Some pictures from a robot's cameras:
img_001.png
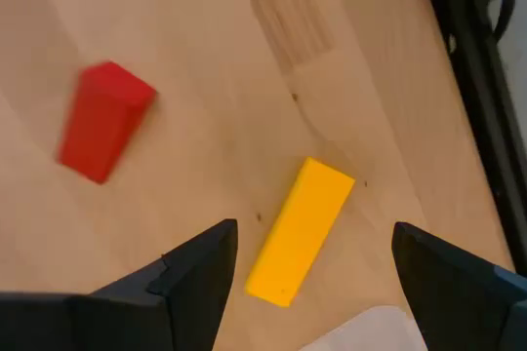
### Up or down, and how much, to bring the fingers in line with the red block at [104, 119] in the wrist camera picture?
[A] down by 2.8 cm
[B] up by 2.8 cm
B

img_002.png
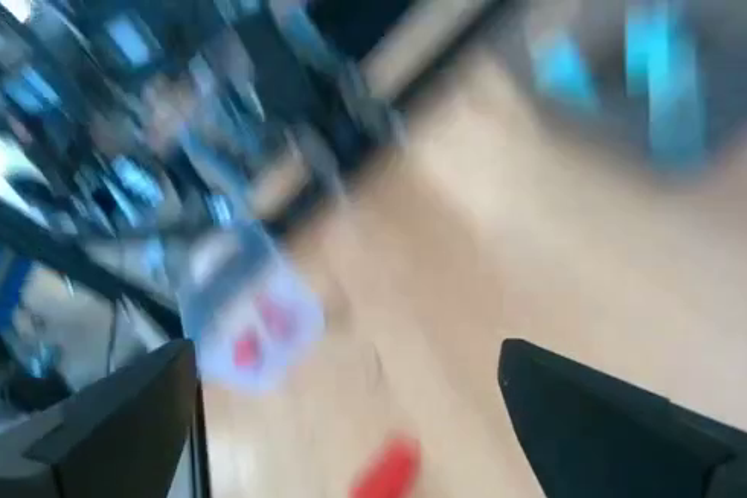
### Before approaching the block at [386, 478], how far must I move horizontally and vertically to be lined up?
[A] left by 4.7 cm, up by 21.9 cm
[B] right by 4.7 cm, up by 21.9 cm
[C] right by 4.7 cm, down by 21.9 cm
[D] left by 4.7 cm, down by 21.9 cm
C

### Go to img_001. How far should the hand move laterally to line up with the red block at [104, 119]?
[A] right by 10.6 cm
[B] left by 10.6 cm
B

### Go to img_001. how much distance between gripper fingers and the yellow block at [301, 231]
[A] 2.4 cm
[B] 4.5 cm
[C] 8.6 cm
C

